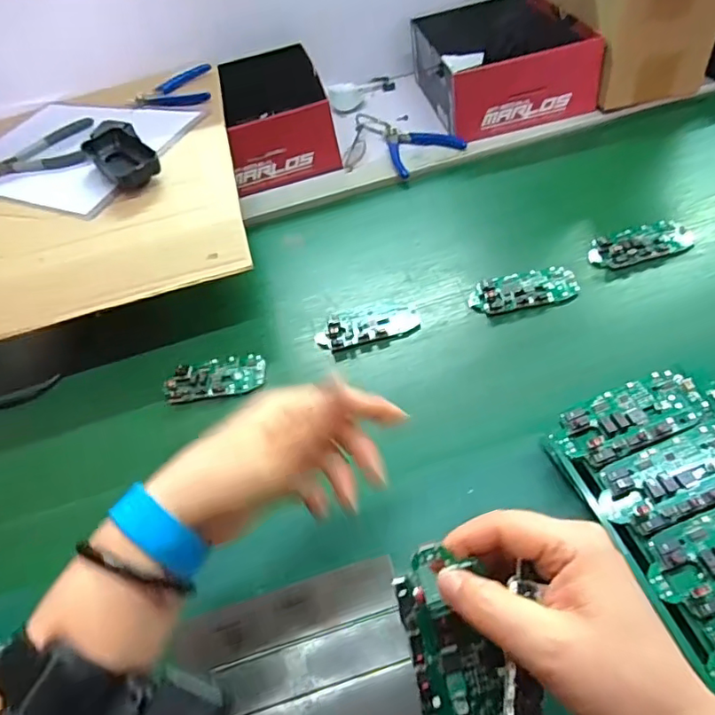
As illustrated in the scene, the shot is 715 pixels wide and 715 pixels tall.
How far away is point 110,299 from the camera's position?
0.51 meters

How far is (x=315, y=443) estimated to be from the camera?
0.28 meters

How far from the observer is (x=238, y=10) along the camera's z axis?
33.90 inches

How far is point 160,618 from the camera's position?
0.26 metres

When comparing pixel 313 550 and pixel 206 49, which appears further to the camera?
pixel 206 49

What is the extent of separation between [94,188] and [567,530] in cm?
58.0

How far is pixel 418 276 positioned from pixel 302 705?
0.39 m

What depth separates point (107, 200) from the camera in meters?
0.58

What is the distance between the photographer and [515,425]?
0.46 metres

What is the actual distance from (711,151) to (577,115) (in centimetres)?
18.4

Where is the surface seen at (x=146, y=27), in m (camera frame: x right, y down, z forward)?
(-0.329, -0.515, 0.848)

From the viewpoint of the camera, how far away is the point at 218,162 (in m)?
0.58

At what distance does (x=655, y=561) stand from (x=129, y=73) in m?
0.96

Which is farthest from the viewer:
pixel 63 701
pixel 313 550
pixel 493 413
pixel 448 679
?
pixel 493 413

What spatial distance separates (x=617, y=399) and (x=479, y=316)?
163 mm

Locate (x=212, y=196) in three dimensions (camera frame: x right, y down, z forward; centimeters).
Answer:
(-14.8, -16.4, 55.2)

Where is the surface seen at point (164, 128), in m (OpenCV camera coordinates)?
(-0.231, -0.275, 0.650)

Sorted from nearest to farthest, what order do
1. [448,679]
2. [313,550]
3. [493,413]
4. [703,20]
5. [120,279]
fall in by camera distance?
1. [448,679]
2. [313,550]
3. [493,413]
4. [120,279]
5. [703,20]

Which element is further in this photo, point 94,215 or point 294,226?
point 294,226

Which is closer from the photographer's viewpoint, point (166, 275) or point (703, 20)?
point (166, 275)

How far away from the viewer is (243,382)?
1.640ft

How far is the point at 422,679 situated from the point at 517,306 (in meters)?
0.34

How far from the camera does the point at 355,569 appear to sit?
367 millimetres
